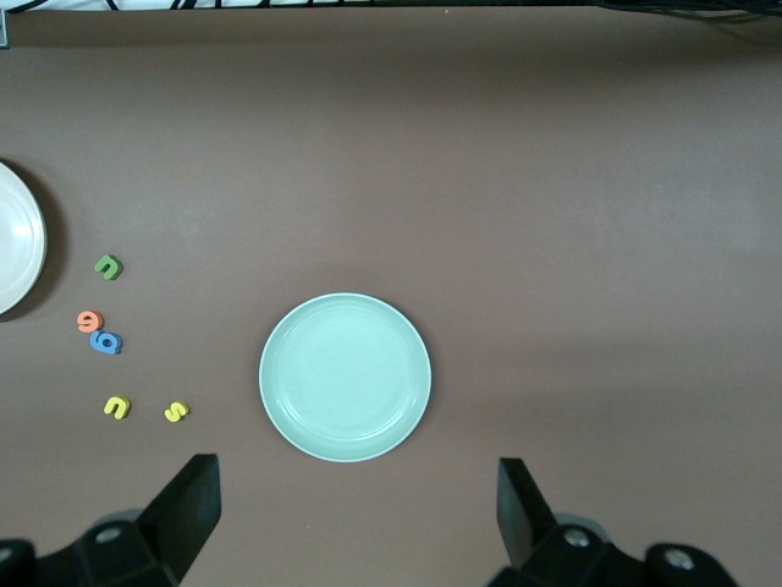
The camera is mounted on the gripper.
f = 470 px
the pale mint-green round plate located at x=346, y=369 forward separation from the jaw tips along the gripper's pointing direction: 39.7 centimeters.
lateral correction for the pale mint-green round plate: Left.
